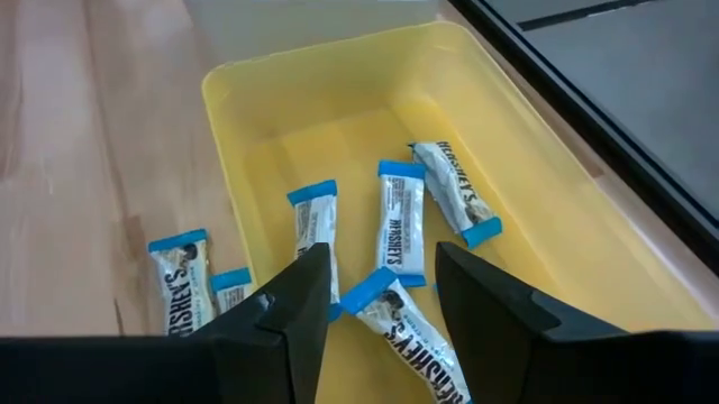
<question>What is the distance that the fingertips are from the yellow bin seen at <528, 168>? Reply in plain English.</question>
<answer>About 173 millimetres.</answer>
